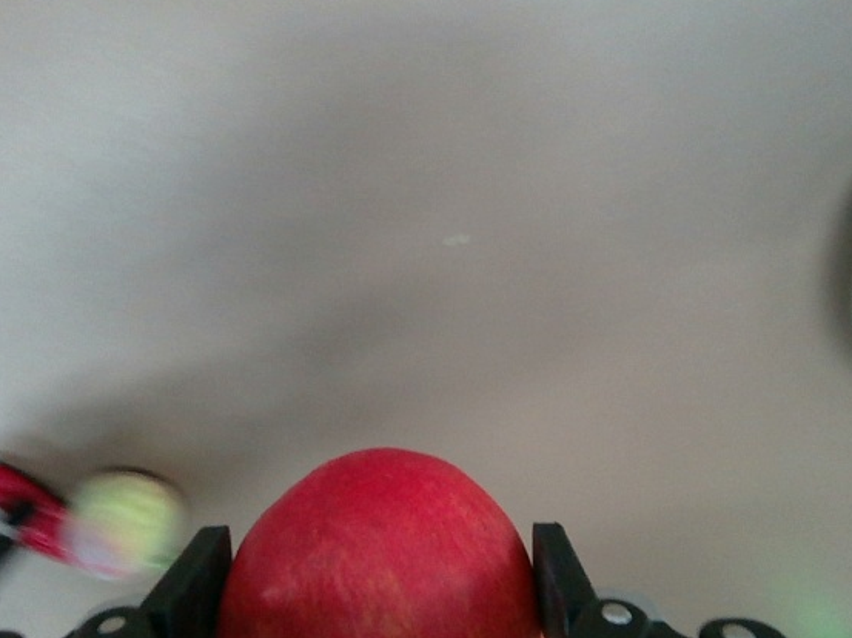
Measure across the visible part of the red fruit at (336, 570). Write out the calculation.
Actual size ~ 6.8 cm
Endpoints: (231, 570), (530, 570)
Size in pixels = 530 - 231 = 299 px
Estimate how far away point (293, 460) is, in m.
0.45
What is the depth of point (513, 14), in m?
0.29
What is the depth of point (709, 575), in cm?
48.0
